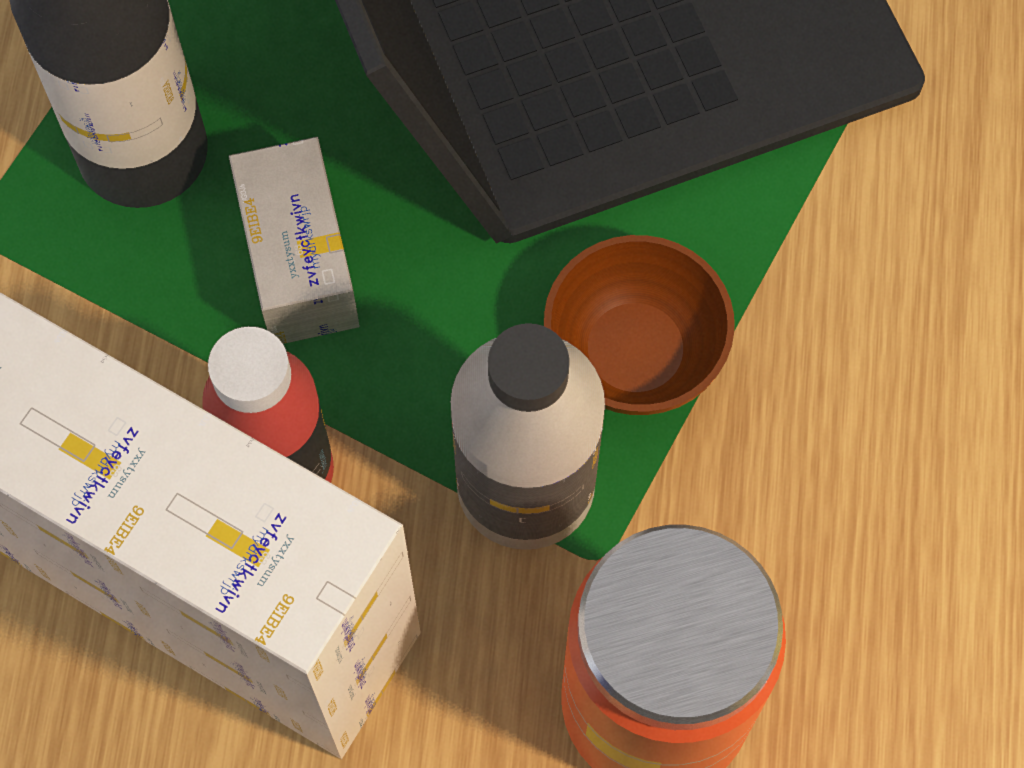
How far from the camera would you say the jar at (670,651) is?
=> 74.2 centimetres
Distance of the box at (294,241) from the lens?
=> 89.9 centimetres
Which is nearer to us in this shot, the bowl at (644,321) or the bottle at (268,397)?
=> The bottle
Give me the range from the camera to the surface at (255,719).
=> 87.0 centimetres
